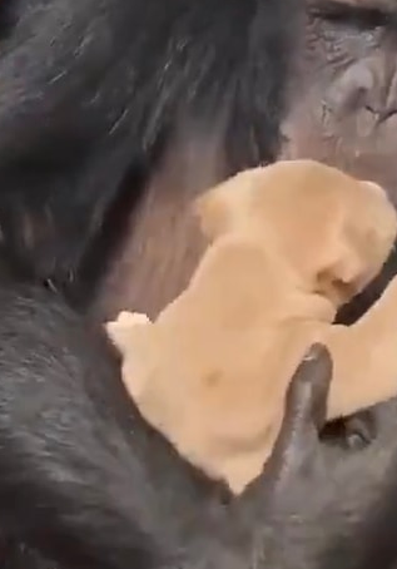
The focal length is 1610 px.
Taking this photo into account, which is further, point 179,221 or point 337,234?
point 179,221

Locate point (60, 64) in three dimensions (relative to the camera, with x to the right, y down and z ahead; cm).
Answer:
(-7, -11, 77)

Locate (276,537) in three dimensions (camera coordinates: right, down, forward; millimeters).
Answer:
(30, 97, 619)

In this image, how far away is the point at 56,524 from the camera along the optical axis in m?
0.69

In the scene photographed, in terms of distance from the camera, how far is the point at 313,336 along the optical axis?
1.95 ft

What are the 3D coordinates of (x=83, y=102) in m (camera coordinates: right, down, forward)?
(-0.06, -0.09, 0.77)

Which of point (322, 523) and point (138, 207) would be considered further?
point (138, 207)

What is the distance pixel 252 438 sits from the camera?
2.02 feet

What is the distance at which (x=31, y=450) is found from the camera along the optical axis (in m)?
0.69

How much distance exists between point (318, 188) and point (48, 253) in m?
0.19

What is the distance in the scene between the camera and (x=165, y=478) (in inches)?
25.5

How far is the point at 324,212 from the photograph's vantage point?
62cm

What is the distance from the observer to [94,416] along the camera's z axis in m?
0.68

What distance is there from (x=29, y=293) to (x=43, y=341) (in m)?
0.03

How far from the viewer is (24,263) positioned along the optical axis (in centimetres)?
76

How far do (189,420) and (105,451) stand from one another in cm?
7

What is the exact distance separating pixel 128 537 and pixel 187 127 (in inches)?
8.7

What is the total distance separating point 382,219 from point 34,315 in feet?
0.56

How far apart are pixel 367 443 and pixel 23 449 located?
16 centimetres

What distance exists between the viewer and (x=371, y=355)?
60 cm

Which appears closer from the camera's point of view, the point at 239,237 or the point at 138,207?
the point at 239,237
